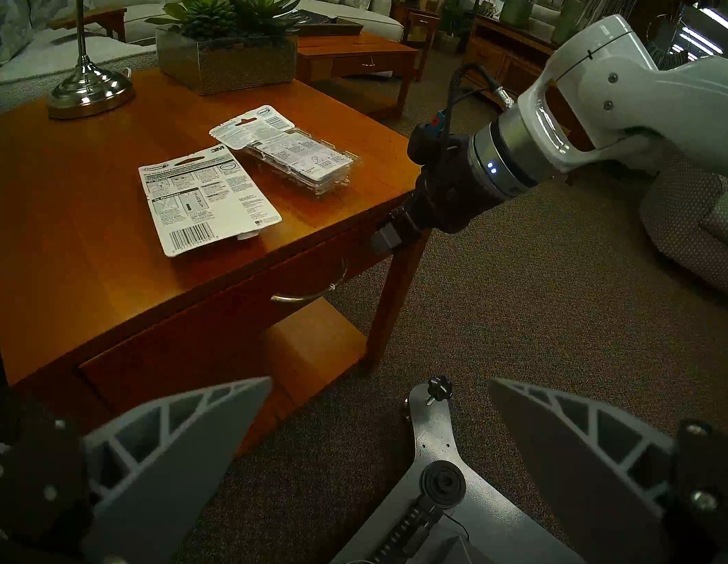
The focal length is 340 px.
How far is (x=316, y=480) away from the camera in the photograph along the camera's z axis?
71.3 centimetres

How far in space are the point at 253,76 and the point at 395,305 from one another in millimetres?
518

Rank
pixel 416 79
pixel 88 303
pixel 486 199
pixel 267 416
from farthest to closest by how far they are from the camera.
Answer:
pixel 416 79
pixel 267 416
pixel 486 199
pixel 88 303

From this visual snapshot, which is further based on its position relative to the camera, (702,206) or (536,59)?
(536,59)

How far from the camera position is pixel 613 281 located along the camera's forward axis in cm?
143.6

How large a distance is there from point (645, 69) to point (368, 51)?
1.845m

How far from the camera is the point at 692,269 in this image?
145.9 cm

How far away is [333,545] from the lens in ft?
2.062

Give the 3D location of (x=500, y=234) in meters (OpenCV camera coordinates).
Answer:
(0.633, -0.221, 1.520)

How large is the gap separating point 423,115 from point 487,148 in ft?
7.899

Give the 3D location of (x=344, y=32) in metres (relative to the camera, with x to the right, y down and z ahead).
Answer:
(-0.119, -1.465, 1.843)

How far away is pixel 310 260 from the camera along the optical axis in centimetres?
36.6

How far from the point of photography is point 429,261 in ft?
4.266

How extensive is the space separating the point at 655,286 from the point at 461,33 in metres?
4.081

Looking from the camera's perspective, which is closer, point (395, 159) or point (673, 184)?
point (395, 159)

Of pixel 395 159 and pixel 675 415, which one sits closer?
pixel 395 159

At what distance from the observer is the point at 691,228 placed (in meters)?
1.388

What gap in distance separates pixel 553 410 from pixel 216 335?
32.0cm

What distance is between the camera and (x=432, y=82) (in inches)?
122.96

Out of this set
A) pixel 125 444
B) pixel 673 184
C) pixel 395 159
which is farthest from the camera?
pixel 673 184

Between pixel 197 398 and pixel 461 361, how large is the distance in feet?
3.301

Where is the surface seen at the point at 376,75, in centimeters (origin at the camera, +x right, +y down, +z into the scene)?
(10.3, -181.1, 283.5)

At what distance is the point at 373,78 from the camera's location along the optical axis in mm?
2802
